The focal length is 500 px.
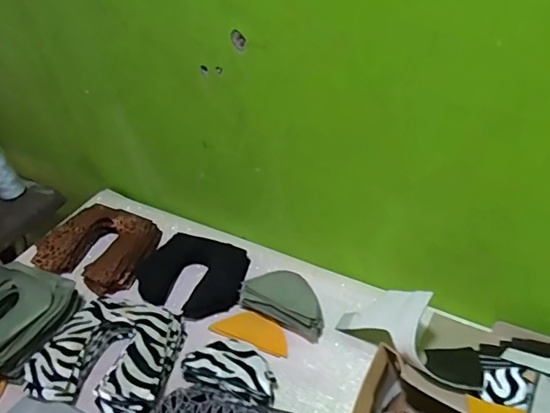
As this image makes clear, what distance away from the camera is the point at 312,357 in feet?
2.094

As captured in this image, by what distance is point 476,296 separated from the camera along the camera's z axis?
0.620m

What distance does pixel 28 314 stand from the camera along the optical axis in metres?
0.669

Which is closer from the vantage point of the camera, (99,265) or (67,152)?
(99,265)

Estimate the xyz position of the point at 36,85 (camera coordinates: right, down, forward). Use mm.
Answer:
(-428, -218, 922)

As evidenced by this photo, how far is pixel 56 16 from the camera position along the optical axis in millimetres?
730

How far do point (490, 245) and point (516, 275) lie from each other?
47 millimetres

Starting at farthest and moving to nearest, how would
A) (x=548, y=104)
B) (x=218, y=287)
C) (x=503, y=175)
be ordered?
(x=218, y=287) → (x=503, y=175) → (x=548, y=104)

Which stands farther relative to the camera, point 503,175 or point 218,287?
point 218,287

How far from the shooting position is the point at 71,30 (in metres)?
0.729

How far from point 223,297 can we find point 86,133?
38.5 centimetres

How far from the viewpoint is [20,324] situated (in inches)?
25.95

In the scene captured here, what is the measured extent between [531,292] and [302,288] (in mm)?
284

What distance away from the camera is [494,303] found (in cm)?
60.8

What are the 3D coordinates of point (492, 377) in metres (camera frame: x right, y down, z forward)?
(0.234, 0.184, 0.519)

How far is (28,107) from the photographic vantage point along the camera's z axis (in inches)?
38.22

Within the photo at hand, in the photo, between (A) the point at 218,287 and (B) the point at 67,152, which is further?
(B) the point at 67,152

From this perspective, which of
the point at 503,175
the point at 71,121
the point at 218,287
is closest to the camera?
the point at 503,175

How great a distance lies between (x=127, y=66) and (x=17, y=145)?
1.524 ft

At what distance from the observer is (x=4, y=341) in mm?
638

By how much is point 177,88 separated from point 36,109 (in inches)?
16.28

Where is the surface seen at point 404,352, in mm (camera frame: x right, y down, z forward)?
(137, 154, 517)

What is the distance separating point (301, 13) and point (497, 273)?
0.374m
